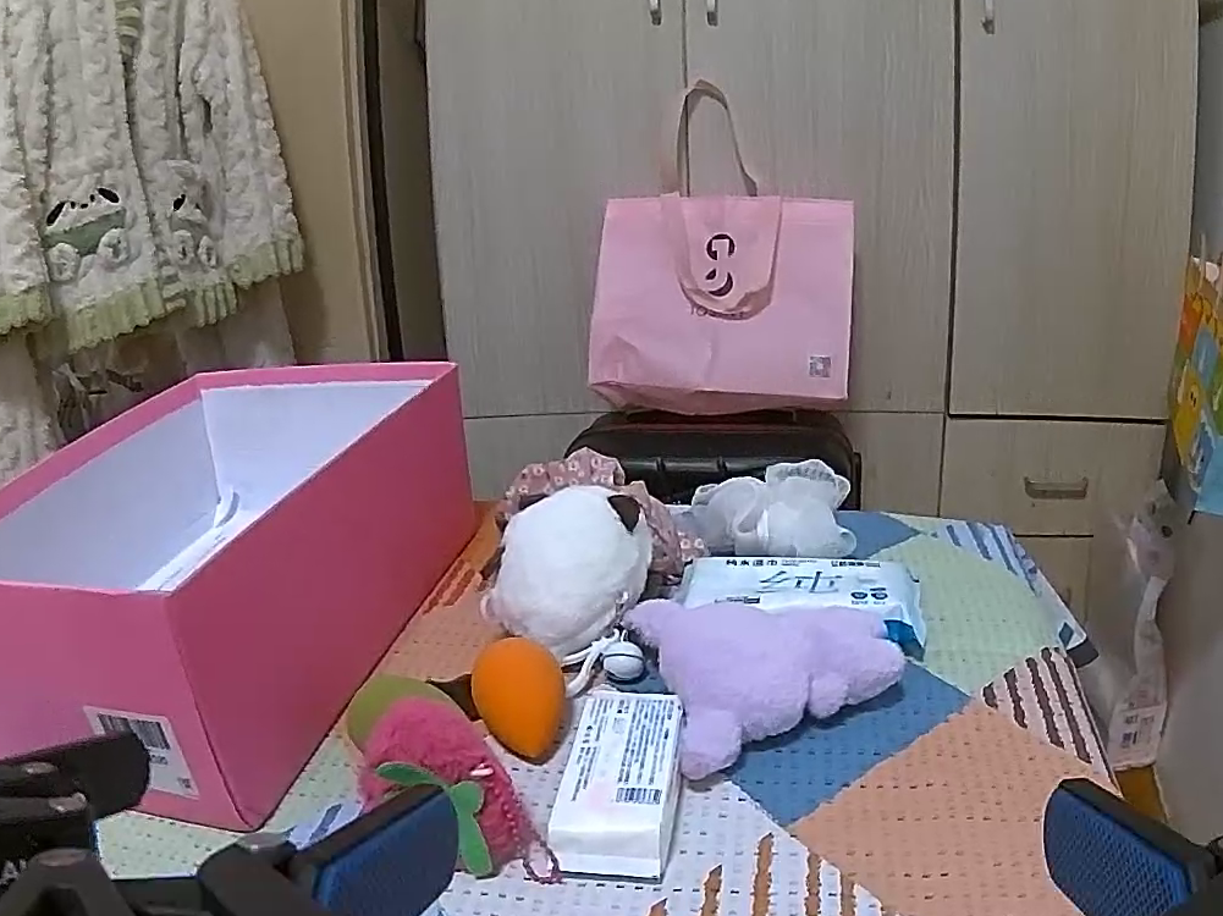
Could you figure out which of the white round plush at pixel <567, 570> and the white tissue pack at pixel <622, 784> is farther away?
white round plush
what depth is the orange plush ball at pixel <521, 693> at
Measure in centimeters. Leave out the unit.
36.7
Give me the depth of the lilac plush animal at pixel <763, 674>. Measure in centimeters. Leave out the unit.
37.1
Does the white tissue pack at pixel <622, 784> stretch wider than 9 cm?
No
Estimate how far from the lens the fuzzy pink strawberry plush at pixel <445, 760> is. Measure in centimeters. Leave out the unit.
29.7
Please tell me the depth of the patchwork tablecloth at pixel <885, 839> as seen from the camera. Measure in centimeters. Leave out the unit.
33.0
